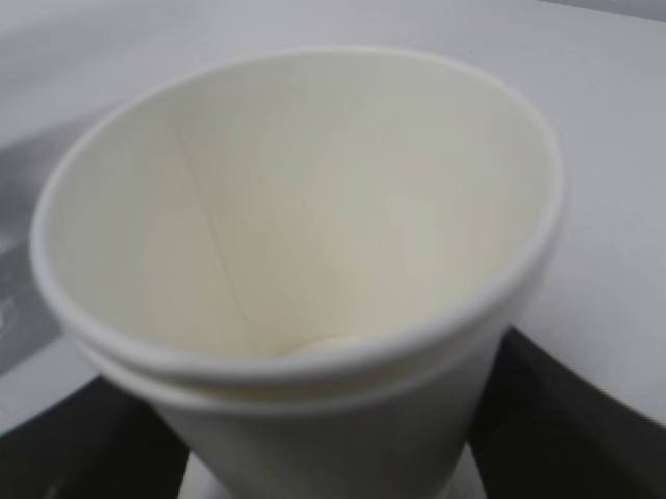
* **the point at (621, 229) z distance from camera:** 0.178 m
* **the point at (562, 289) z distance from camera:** 0.160 m
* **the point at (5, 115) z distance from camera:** 0.305 m
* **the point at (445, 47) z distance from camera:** 0.323 m
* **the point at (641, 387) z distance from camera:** 0.132 m
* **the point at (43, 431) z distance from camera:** 0.071 m
